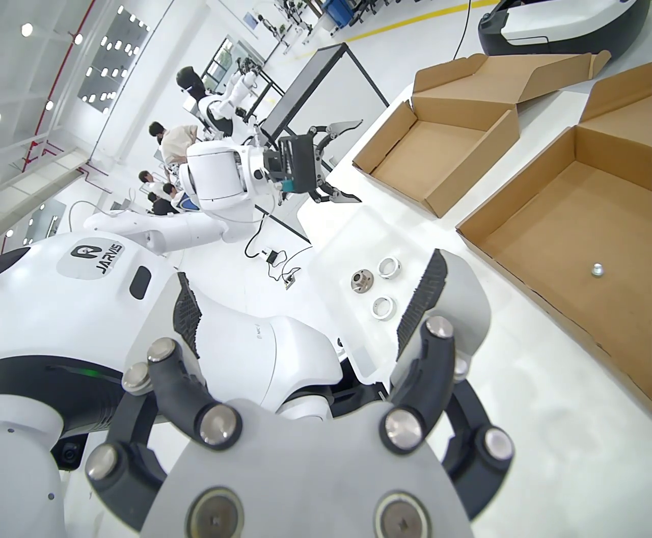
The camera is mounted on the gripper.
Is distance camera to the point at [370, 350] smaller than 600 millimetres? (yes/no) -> Yes.
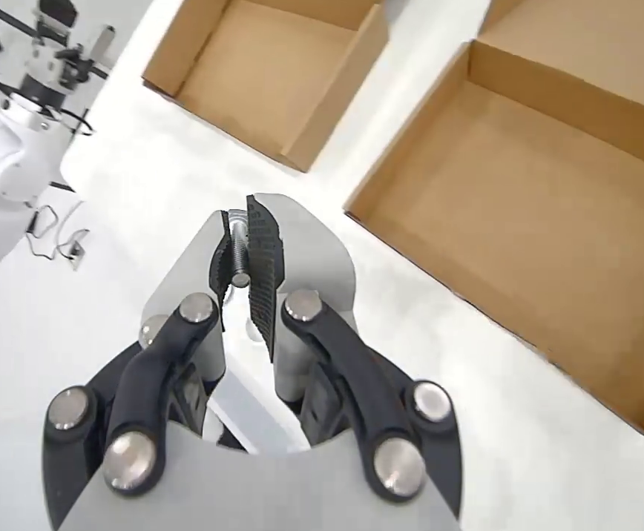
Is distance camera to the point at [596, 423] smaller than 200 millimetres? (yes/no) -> No.
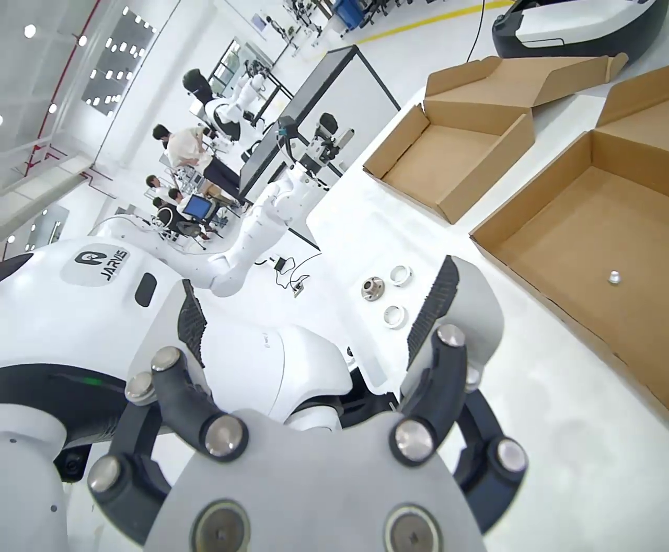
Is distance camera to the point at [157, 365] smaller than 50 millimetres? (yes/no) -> No.
